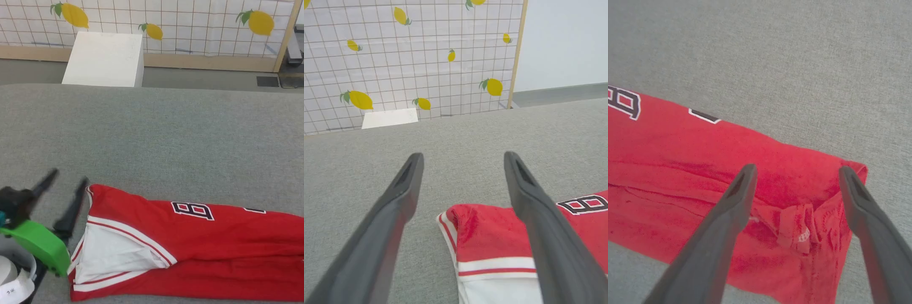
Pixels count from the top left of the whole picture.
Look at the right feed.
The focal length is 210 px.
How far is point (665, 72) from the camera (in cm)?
23.5
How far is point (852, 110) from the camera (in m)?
0.212
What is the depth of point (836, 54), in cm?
23.6
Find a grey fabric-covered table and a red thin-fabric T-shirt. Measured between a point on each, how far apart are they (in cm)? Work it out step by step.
Grey fabric-covered table: pixel (899, 84), depth ≈ 22.1 cm
Red thin-fabric T-shirt: pixel (667, 168), depth ≈ 19.0 cm
Gap across the image ≈ 24.3 cm
Depth gap = 22.1 − 19.0 = 3.1 cm
Total distance = √(gap across the image² + depth gap²) = √(24.3² + 3.1²) = 24.5 cm
